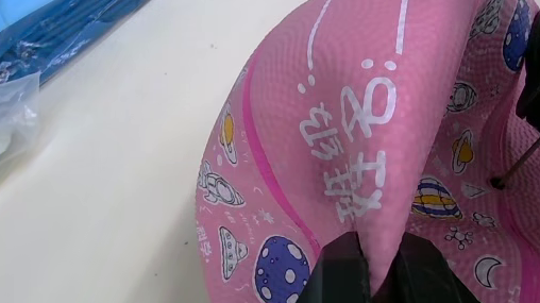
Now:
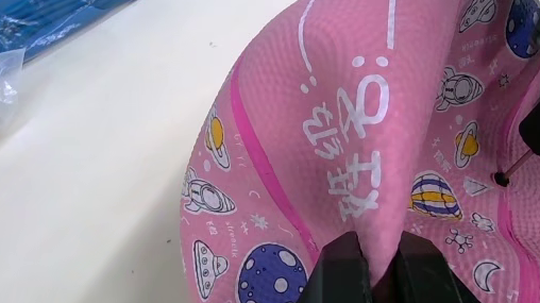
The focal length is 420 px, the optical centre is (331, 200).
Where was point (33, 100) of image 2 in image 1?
[54, 118]
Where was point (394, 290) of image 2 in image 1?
on the gripper
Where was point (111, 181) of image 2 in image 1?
[131, 190]
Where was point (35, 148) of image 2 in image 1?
[61, 164]
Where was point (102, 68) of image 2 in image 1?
[114, 81]
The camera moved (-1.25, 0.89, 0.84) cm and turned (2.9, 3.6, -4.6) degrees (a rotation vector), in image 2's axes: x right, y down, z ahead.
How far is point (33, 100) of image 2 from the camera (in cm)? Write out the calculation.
In image 1: (54, 118)
Lens distortion: small
With the camera's turn undone = (54, 118) rotated by (-2.9, -3.6, 4.6) degrees = (25, 113)
Disparity in y = 113 - 100 = 13 px
Pixels from centre = 113 - 200 = -87 px
Depth = (focal length * move down - pixels from centre * move ahead) / disparity = (420 * 0.89 - (-87) * 0.84) / 13 = (373.8 - (-73.08)) / 13 = 446.88 / 13 = 34.4 cm
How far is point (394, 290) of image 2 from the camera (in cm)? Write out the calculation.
In image 1: it moves with the camera, so can't triangulate
Depth ≈ 7.5 cm
